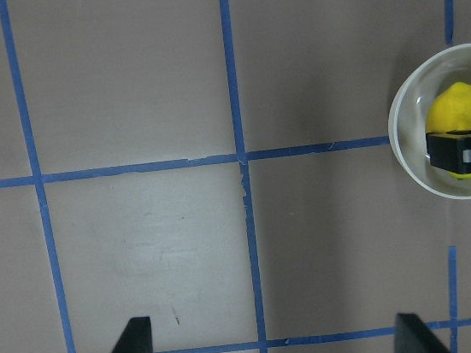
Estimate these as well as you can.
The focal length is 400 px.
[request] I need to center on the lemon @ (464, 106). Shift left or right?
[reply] Confirmed: right.
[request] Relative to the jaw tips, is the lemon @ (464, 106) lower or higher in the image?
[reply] In the image, the lemon @ (464, 106) appears higher than the jaw tips.
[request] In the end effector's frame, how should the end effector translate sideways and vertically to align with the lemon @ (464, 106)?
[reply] Move the gripper 0.205 m right and 0.104 m up.
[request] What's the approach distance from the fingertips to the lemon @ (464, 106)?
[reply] Still 0.242 m.
